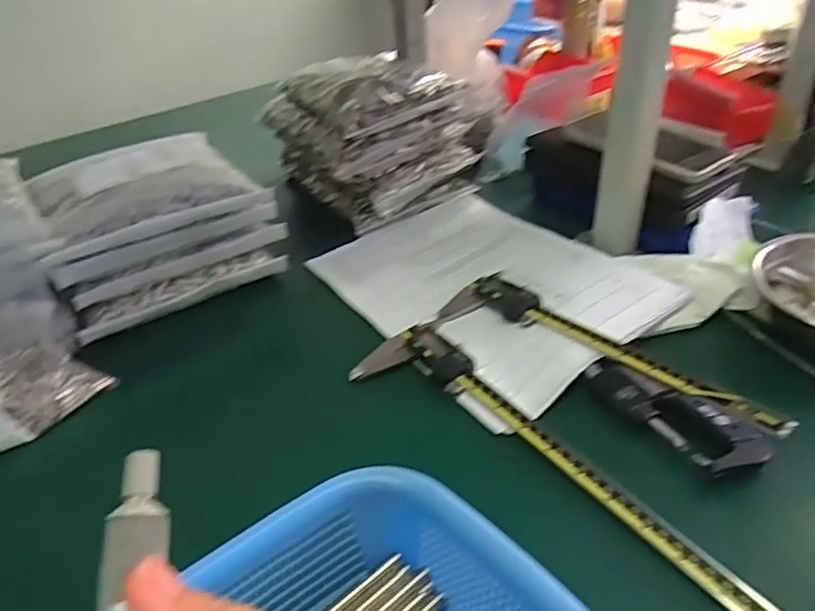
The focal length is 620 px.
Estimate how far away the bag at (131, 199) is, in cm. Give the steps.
Opposite edges: (50, 256), (266, 191)
True span ≈ 21.6 cm
Span in the image = √((266 - 50)² + (256 - 191)²) = 226 px
Depth = focal length × true span / span in the image = 620 × 21.6 / 226 = 59.3 cm
